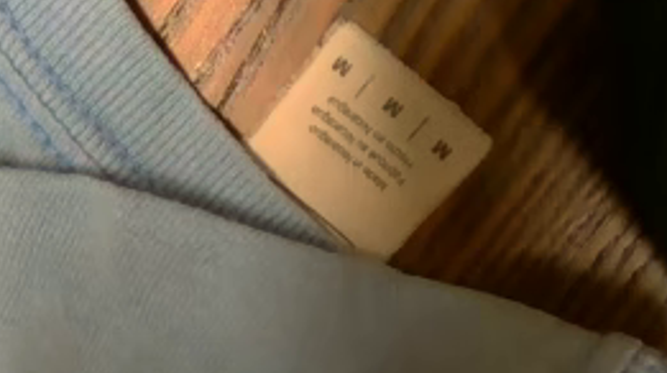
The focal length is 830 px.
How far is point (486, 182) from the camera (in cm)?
11.2
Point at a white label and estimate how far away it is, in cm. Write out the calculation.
Location: (369, 144)
Opposite edges: (294, 83), (438, 205)
Size in the image = √((438 − 294)² + (205 − 83)²) = 189 px
True size ≈ 2.6 cm
Distance from the camera = focal length × true size / size in the image = 830 × 2.6 / 189 = 11.4 cm
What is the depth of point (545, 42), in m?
0.11
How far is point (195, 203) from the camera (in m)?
0.12
